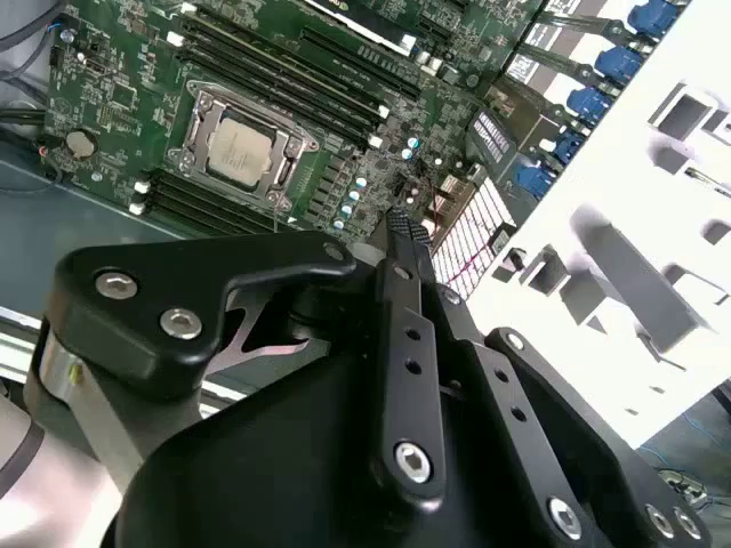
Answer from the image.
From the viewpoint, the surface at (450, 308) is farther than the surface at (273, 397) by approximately 47 millimeters.
